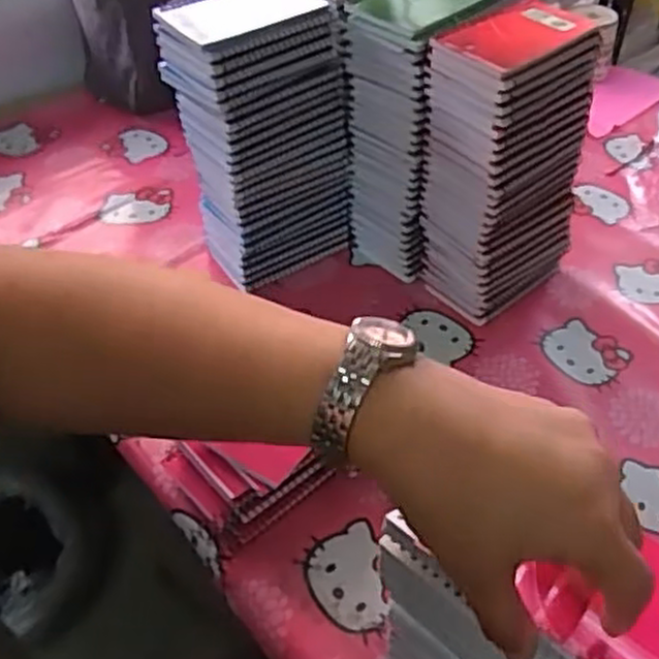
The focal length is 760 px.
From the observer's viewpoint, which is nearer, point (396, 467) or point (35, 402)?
point (396, 467)

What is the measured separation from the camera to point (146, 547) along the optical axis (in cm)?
131.3

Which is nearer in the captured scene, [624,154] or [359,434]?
[359,434]

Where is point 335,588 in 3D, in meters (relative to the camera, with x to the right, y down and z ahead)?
(0.006, 0.192, 0.590)

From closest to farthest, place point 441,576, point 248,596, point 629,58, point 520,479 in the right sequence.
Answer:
point 520,479 → point 441,576 → point 248,596 → point 629,58

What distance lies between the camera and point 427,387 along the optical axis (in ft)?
0.96

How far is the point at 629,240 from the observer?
0.86 m

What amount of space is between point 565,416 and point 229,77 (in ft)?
1.52

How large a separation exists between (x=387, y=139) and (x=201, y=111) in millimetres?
175

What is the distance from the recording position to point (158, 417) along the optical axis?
0.35m

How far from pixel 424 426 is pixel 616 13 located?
39.82 inches

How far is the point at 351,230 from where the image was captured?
85.0cm

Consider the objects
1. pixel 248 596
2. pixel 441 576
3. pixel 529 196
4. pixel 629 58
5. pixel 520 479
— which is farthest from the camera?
pixel 629 58

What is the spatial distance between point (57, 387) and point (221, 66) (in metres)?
0.37

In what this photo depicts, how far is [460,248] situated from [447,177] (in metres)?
0.08

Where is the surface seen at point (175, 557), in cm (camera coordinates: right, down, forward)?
(-24.4, 36.3, 129.2)

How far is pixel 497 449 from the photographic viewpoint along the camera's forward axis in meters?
0.29

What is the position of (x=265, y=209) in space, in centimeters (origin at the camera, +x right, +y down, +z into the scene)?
(-6.4, -12.3, 77.7)

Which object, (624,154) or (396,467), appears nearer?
(396,467)

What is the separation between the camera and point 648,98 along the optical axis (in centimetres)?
107.4

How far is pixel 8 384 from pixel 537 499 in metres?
0.24

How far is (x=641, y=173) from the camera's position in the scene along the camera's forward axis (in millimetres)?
951

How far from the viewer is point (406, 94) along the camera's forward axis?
67.0 cm
